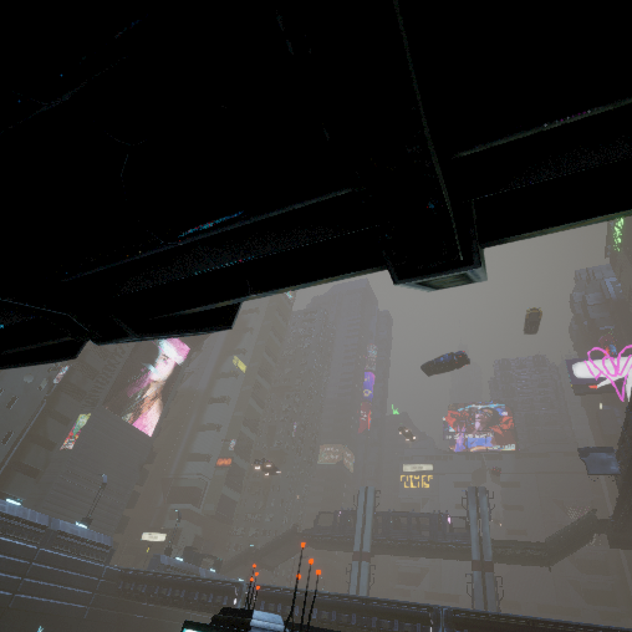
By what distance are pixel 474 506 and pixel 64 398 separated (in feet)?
161

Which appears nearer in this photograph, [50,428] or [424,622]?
[424,622]

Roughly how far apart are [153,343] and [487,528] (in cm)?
5618

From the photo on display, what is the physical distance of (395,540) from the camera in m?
47.3

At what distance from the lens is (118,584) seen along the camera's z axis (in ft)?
105

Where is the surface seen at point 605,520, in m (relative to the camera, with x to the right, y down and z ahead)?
(30.65, 21.84, 39.76)

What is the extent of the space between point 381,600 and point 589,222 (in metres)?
27.9

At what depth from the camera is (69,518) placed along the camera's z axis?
40.3 meters

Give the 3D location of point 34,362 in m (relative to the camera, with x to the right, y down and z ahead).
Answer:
(-1.77, 0.31, 2.55)

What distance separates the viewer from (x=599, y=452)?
111ft

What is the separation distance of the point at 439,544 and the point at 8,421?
158 feet

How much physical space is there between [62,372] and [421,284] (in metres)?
52.2

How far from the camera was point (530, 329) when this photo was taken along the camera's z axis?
4754 centimetres

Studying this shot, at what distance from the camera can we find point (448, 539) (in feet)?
147

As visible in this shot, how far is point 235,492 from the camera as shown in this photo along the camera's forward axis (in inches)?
2830

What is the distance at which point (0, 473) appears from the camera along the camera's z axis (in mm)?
37448

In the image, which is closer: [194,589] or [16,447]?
[194,589]

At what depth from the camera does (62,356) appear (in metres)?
2.71

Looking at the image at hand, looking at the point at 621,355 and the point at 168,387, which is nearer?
the point at 168,387

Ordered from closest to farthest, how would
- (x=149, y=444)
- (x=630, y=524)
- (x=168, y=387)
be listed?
(x=630, y=524), (x=149, y=444), (x=168, y=387)

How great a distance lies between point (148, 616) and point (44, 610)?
33.4 feet

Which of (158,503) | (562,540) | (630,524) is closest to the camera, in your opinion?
(630,524)

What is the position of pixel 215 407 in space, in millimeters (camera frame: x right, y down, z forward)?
(-19801, 18509, 78323)
